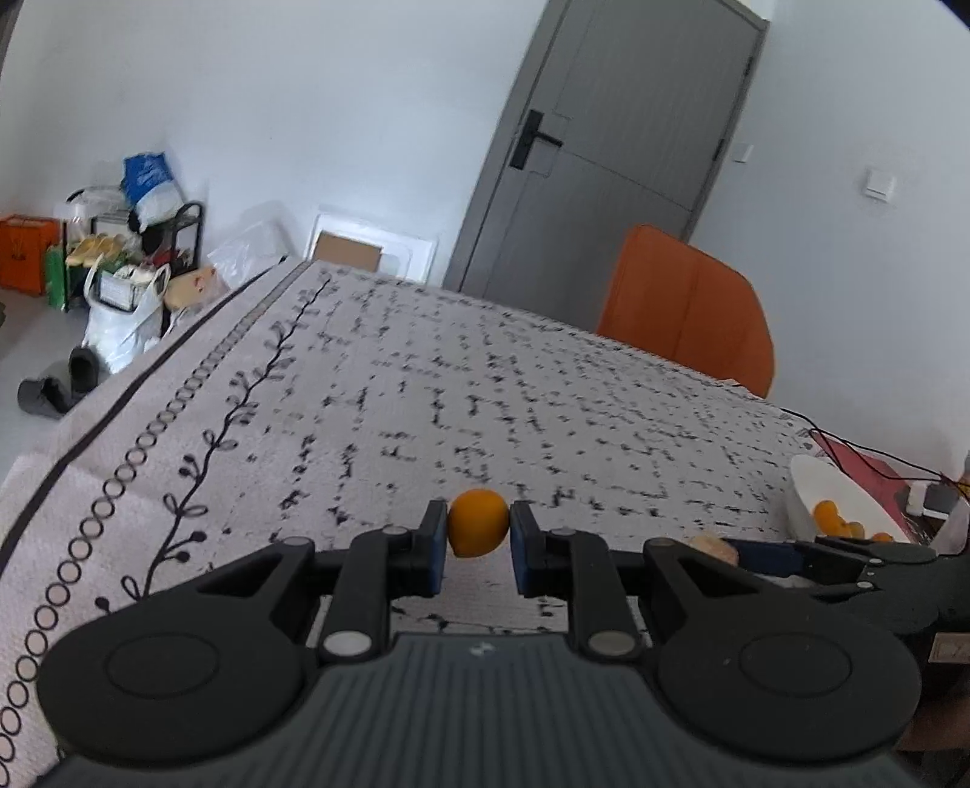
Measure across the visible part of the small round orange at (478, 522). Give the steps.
True size: about 2.1 cm
Edges: (478, 489), (478, 556)
Size in the image = 556 - 489 = 67 px
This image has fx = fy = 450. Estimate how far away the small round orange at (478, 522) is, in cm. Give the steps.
Distance = focal length * true size / size in the image = 450 * 2.1 / 67 = 14.1 cm
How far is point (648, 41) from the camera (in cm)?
120.3
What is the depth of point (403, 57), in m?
1.218
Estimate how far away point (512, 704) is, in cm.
4.8
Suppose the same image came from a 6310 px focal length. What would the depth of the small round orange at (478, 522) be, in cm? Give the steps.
Distance = focal length * true size / size in the image = 6310 * 2.1 / 67 = 197.8 cm
